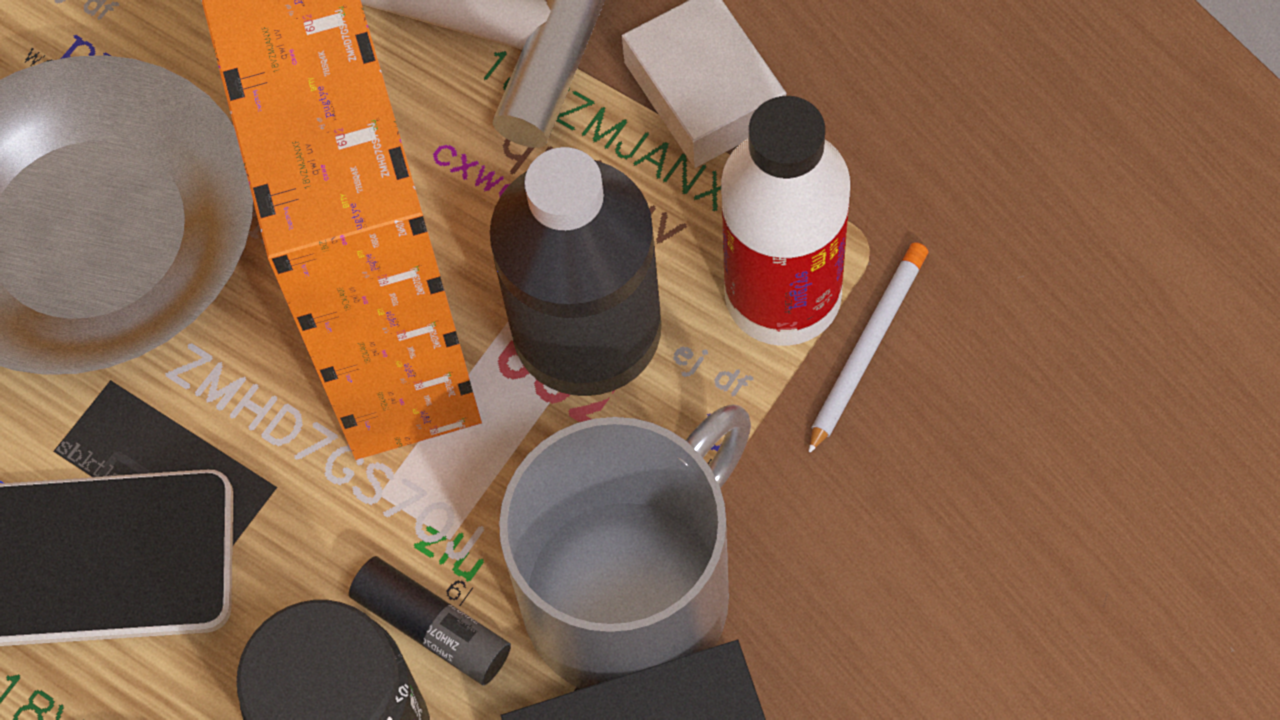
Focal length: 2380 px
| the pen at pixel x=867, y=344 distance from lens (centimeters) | 104.6 |
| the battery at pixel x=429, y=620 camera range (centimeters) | 98.9 |
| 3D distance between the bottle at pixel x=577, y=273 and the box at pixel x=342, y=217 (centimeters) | 12.6 |
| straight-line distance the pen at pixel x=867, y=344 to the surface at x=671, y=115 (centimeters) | 13.9 |
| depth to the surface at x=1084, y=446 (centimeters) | 103.2 |
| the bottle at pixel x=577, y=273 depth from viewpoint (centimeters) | 95.3 |
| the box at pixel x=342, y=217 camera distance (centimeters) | 85.9 |
